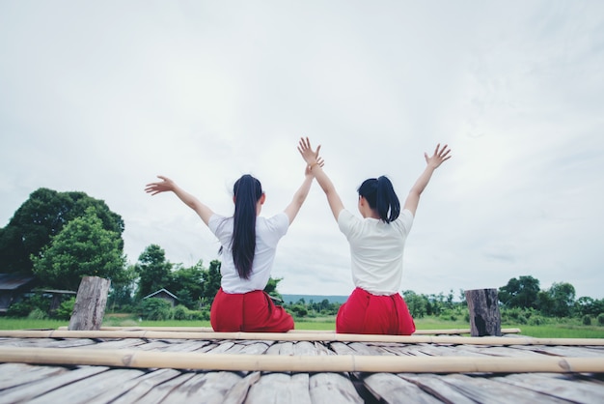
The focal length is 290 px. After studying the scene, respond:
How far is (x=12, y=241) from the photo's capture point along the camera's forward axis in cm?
2270

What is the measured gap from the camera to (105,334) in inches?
97.5

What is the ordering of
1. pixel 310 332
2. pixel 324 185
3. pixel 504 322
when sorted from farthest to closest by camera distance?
pixel 504 322 → pixel 324 185 → pixel 310 332

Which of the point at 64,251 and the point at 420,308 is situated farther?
the point at 420,308

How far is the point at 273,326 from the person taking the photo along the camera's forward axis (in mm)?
2773

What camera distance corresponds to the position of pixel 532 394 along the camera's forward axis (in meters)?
1.01

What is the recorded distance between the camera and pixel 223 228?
2949 millimetres

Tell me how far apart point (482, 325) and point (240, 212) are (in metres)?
3.05

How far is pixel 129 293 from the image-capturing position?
90.7 feet

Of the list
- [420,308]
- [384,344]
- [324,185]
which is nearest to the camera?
[384,344]

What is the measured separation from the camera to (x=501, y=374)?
1.25m

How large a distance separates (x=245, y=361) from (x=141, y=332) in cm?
168

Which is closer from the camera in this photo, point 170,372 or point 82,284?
point 170,372

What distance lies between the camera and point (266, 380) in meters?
1.18

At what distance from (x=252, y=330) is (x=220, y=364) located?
1568 mm

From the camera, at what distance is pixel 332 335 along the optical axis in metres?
2.19

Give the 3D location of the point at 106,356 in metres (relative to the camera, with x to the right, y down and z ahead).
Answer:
(-0.87, 0.69, 1.30)

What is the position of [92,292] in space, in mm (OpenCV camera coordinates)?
(-2570, 1105, 3568)

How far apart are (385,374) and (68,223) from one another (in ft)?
86.6

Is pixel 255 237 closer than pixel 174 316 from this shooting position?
Yes

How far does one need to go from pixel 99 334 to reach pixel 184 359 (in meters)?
1.73

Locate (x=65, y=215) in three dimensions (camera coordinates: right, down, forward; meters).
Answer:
(-19.75, 1.09, 24.30)

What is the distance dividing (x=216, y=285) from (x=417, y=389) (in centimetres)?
2873
